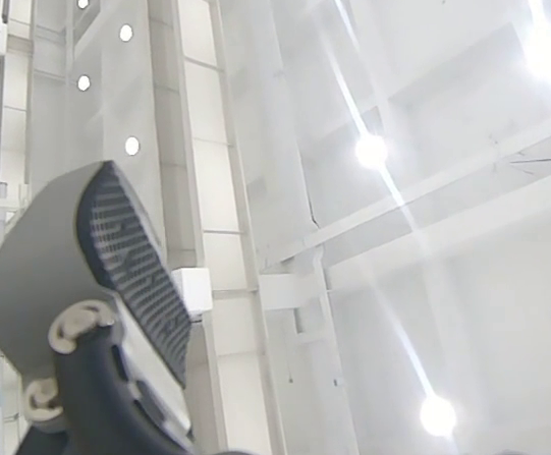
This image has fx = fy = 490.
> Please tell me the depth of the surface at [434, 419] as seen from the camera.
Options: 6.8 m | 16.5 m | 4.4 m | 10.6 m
4.4 m
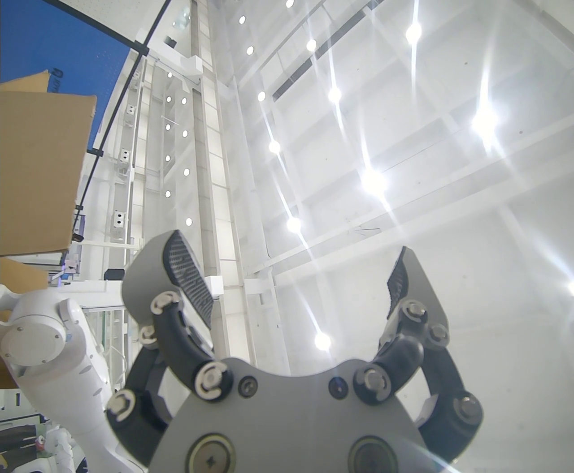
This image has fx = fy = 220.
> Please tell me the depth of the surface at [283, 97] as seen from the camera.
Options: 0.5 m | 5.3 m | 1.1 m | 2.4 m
5.3 m
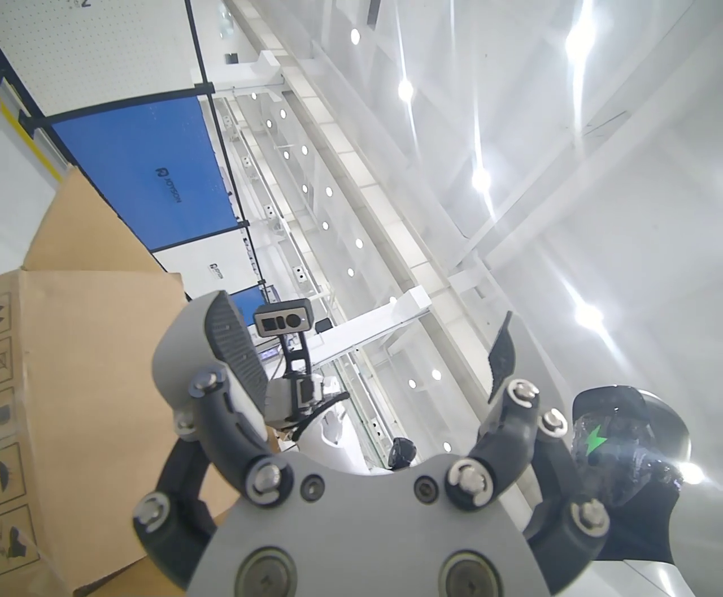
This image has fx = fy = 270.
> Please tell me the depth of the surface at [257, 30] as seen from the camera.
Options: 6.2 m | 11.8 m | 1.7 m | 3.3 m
6.2 m
